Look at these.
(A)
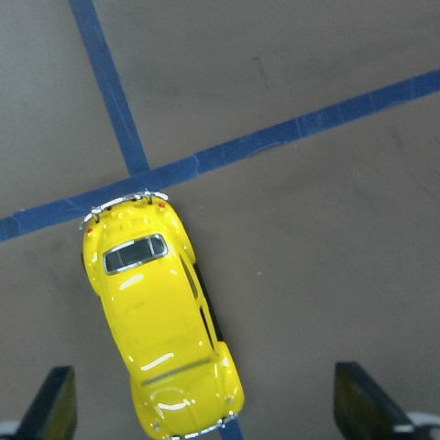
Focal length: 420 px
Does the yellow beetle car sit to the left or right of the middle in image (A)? Left
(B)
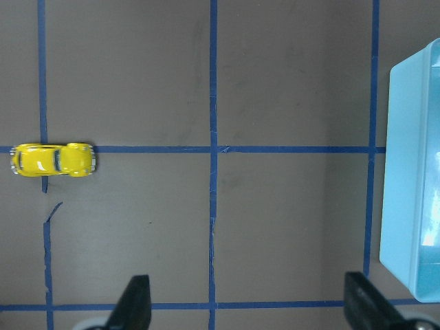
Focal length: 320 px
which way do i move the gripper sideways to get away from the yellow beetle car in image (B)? Right
